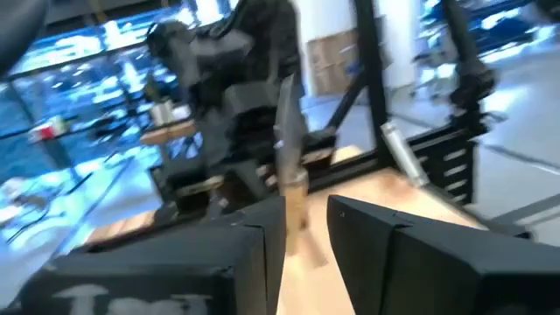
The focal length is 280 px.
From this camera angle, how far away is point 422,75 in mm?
3908

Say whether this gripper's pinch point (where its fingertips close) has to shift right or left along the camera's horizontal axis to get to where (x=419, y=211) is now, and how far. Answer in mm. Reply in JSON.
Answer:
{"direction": "right", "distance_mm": 230}

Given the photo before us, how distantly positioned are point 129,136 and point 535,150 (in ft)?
14.41

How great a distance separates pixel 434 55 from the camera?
3.63 metres

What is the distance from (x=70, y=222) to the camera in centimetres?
296.9

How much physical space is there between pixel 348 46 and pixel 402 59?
0.78 meters

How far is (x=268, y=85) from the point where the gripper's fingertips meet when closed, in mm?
185

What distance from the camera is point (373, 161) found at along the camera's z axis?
0.67 meters

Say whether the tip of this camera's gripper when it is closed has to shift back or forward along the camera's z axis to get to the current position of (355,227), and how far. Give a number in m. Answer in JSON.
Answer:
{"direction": "back", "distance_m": 0.028}

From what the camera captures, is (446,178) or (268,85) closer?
(268,85)

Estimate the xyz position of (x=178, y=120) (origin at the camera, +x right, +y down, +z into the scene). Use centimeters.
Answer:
(-72.6, -28.1, 198.0)

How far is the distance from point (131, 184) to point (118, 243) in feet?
10.70

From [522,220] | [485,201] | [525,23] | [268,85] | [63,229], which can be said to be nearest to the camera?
[268,85]

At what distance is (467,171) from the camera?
693 millimetres

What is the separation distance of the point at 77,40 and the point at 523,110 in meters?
5.16

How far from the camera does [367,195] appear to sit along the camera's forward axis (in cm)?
57.7

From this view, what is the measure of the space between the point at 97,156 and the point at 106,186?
570mm

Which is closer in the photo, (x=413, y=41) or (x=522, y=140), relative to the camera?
(x=522, y=140)

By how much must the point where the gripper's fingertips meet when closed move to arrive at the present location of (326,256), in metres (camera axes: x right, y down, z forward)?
(0.061, 0.134, 0.341)

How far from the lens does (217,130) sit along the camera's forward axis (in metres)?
0.32

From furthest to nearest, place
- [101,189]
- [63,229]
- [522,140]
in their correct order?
[101,189] → [63,229] → [522,140]

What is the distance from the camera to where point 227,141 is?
11.50 inches

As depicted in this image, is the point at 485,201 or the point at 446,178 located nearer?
the point at 446,178

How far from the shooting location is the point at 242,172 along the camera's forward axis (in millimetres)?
268

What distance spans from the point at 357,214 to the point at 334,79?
443.4cm

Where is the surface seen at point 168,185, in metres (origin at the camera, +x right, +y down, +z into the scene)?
(-0.104, 0.023, 0.260)

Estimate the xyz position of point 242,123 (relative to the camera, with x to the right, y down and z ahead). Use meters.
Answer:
(-0.037, -0.034, 0.266)
